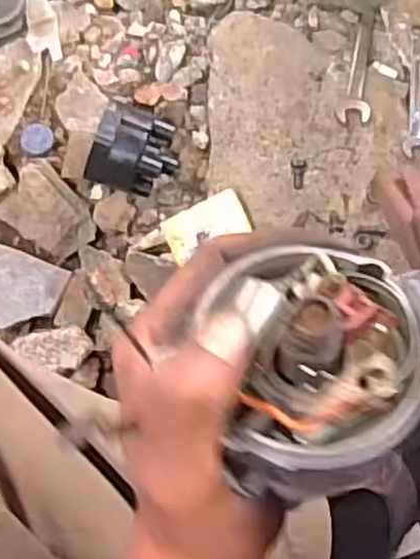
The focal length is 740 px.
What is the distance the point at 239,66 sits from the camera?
2.208 ft

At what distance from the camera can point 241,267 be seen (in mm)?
234

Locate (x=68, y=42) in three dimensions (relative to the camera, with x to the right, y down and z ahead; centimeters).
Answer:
(-13.3, -22.2, 70.0)

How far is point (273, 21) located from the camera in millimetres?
689

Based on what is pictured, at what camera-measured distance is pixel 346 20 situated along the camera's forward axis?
26.86 inches

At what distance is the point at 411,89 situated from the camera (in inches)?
25.57

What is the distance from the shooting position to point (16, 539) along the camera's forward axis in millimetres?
305

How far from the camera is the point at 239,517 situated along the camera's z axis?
0.698 ft

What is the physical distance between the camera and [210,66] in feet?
2.24

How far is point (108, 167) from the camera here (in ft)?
2.01

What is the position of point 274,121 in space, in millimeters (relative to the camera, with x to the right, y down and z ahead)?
(57, -138, 653)
